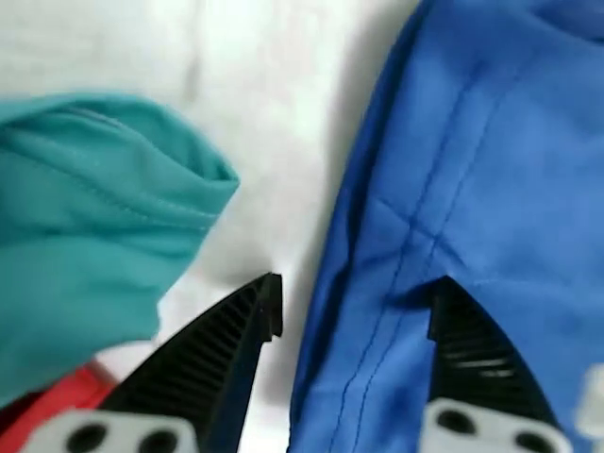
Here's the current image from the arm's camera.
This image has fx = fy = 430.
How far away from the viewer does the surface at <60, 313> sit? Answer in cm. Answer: 11.4 cm
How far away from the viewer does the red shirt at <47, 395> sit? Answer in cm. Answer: 13.2 cm
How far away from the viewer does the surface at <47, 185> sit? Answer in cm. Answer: 10.6 cm
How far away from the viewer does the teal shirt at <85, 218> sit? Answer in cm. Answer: 11.0 cm
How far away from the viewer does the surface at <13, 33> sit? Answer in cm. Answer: 9.5 cm
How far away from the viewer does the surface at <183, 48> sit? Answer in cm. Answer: 9.9 cm
